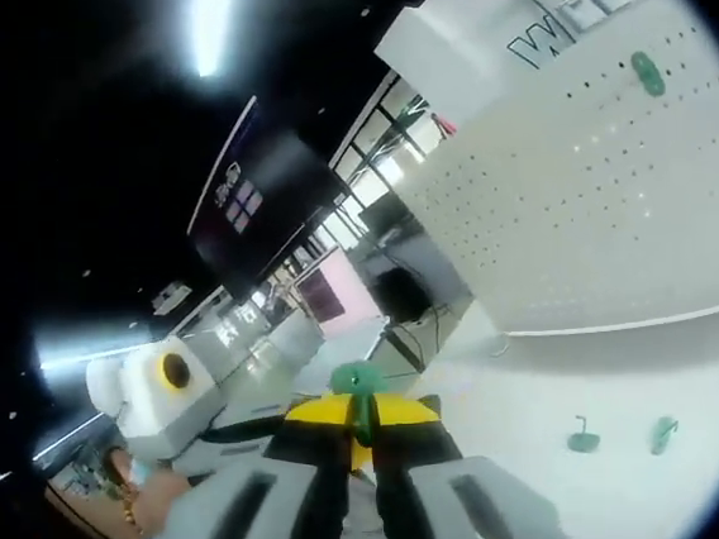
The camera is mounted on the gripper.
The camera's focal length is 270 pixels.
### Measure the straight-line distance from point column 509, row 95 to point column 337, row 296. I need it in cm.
About 68.9 centimeters.

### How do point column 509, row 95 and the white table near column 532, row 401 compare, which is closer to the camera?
The nearer one is point column 509, row 95.

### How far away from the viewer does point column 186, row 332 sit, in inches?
Depth: 204.4 inches.

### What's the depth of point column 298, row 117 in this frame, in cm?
297.8 centimeters, roughly.

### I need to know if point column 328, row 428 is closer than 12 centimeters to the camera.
yes

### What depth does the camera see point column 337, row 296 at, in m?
Approximately 0.802 meters.

